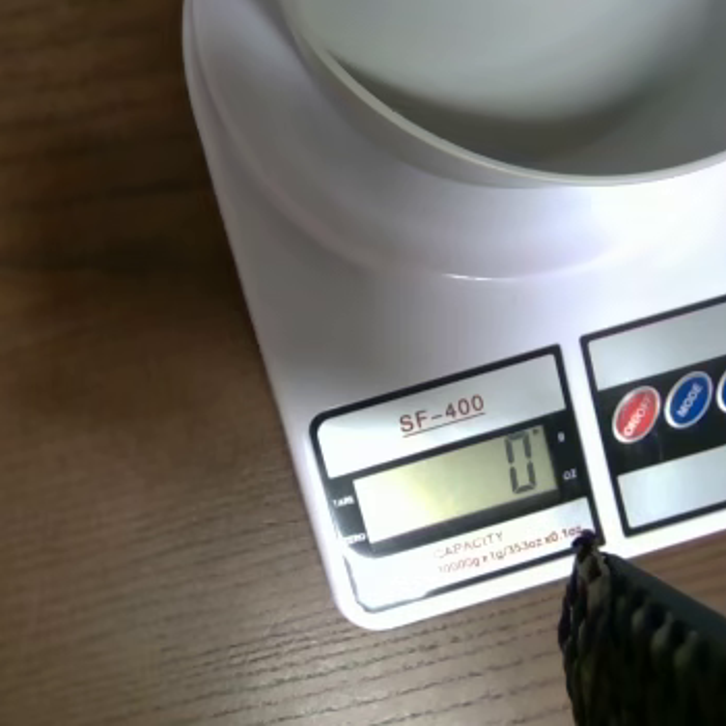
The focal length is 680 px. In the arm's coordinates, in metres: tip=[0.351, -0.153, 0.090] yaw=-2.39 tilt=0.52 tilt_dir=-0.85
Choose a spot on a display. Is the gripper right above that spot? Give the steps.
Display: pixel (457, 478)
Where the gripper would land: (255, 493)
Gap right in the picture ≈ 0.053 m
Gap up in the picture ≈ 0.007 m
Picture right, in the arm's axes = (cos(yaw), sin(yaw)) = (cos(-2.39), sin(-2.39)) = (-0.731, -0.683)
Picture up, in the arm's axes = (-sin(yaw), cos(yaw)) = (0.683, -0.731)
Move = gap right × picture right + gap up × picture up = 0.053 × (-0.731, -0.683) + 0.007 × (0.683, -0.731) = (-0.034, -0.041) m
Goal = tip + move = (0.351, -0.153) + (-0.034, -0.041) = (0.317, -0.194) m
Length of the move = √((-0.034)² + (-0.041)²) = 0.053 m
Lined up (within 0.02 m)? 0.053 ≥ 0.02, so no
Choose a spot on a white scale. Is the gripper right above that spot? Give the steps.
White scale: pixel (281, 291)
Where the gripper would land: (255, 493)
Gap right in the picture ≈ 0.007 m
Gap up in the picture ≈ 0.054 m
Picture right, in the arm's axes = (cos(yaw), sin(yaw)) = (cos(-2.39), sin(-2.39)) = (-0.731, -0.683)
Picture up, in the arm's axes = (-sin(yaw), cos(yaw)) = (0.683, -0.731)
Move = gap right × picture right + gap up × picture up = 0.007 × (-0.731, -0.683) + 0.054 × (0.683, -0.731) = (0.032, -0.044) m
Goal = tip + move = (0.351, -0.153) + (0.032, -0.044) = (0.383, -0.197) m
Length of the move = √(0.032² + (-0.044)²) = 0.054 m
Lined up (within 0.02 m)? 0.054 ≥ 0.02, so no
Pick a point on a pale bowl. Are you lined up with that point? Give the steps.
Pale bowl: pixel (592, 84)
Where the gripper would land: (255, 493)
Gap right in the picture ≈ 0.079 m
Gap up in the picture ≈ 0.102 m
Picture right, in the arm's axes = (cos(yaw), sin(yaw)) = (cos(-2.39), sin(-2.39)) = (-0.731, -0.683)
Picture up, in the arm's axes = (-sin(yaw), cos(yaw)) = (0.683, -0.731)
Move = gap right × picture right + gap up × picture up = 0.079 × (-0.731, -0.683) + 0.102 × (0.683, -0.731) = (0.012, -0.129) m
Goal = tip + move = (0.351, -0.153) + (0.012, -0.129) = (0.363, -0.282) m
Length of the move = √(0.012² + (-0.129)²) = 0.130 m
Lined up (within 0.02 m)? 0.130 ≥ 0.02, so no
